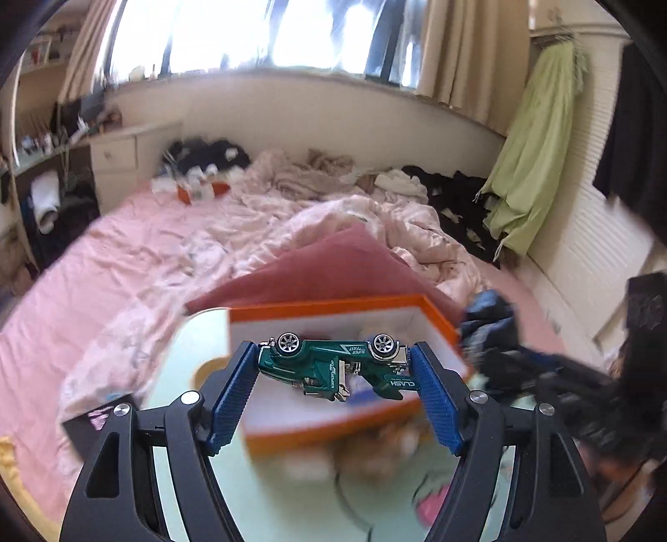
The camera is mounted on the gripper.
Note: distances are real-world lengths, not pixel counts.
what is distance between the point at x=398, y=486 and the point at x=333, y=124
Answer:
Approx. 136.0 cm
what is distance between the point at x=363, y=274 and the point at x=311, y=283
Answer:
Approx. 7.6 cm
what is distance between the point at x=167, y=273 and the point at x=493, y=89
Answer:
Approx. 158.6 cm
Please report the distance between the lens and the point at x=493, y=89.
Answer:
Approx. 82.8 cm
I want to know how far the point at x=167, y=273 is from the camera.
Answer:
Approx. 55.2 cm
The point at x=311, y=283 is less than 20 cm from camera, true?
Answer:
No
